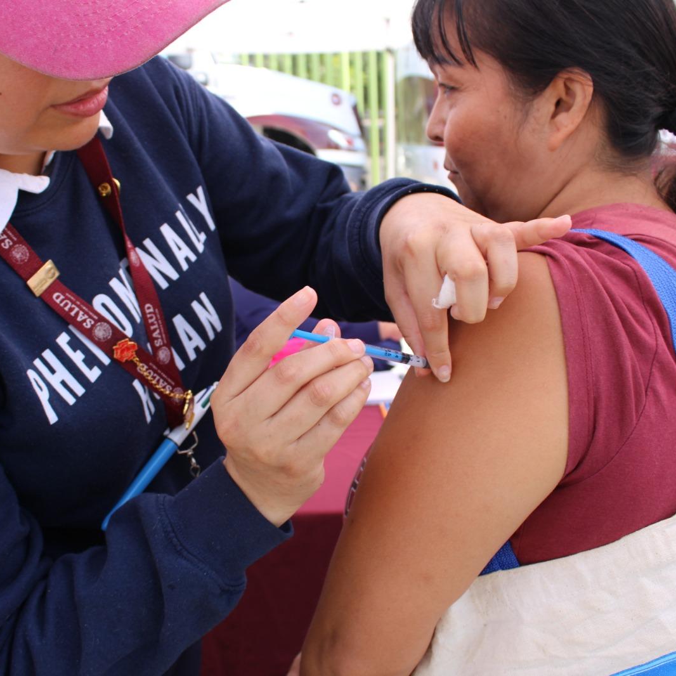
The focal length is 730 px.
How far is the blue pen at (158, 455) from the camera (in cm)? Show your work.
Edge pixels: (217, 384), (103, 530)
True span across the line of sight ~ 26.6 cm
Span in the image = sqrt((217 - 103)**2 + (530 - 384)**2) = 185 px
Distance = focal length * true span / span in the image = 730 * 26.6 / 185 = 105.0 cm
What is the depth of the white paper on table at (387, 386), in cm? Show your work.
Edge pixels: (369, 377), (403, 377)
True span across the line of sight ~ 12.2 cm
Span in the image = 403 - 369 = 34 px
Distance = focal length * true span / span in the image = 730 * 12.2 / 34 = 261.9 cm
